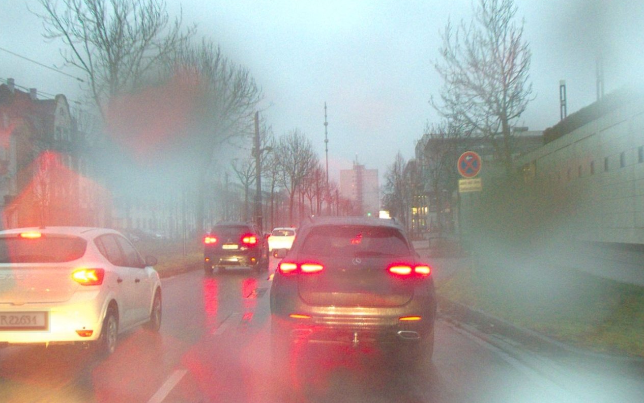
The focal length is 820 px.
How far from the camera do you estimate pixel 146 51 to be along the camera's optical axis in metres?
24.5

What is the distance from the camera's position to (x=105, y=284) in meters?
8.96

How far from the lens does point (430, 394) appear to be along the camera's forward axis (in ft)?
26.8

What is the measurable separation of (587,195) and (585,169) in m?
1.24

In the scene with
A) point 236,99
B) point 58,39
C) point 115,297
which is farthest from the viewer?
point 236,99

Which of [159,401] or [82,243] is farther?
[82,243]

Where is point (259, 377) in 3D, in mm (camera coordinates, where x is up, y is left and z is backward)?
(-1678, 624, -8232)

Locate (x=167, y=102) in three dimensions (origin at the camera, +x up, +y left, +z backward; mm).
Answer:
(3019, 4917, -26501)

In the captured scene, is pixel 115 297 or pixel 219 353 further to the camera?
pixel 115 297

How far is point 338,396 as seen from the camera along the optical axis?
8.16 meters

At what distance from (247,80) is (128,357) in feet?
93.9

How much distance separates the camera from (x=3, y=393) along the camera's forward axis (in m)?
8.40

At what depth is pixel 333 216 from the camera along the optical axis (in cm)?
844

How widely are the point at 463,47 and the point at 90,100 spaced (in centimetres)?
1053

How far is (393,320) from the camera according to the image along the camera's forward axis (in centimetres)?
830

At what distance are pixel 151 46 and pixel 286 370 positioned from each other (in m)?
18.5

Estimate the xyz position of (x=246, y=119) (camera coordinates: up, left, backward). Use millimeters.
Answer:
(3548, 3423, -37615)

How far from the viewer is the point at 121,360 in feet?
28.4

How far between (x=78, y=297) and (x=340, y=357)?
283 centimetres

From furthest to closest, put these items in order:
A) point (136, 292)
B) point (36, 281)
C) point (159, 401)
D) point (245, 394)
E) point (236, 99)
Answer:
point (236, 99)
point (136, 292)
point (36, 281)
point (245, 394)
point (159, 401)

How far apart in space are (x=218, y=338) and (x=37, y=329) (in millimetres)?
1942

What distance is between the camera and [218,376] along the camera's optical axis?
8228mm

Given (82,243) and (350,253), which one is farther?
(82,243)
